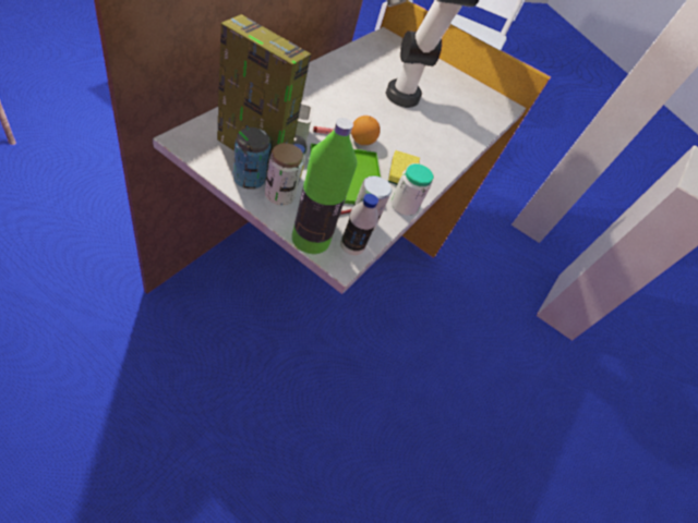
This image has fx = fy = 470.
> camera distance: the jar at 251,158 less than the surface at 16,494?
yes
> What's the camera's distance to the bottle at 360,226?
969 mm
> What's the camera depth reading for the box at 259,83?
975 mm
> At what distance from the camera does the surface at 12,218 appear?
1803 mm
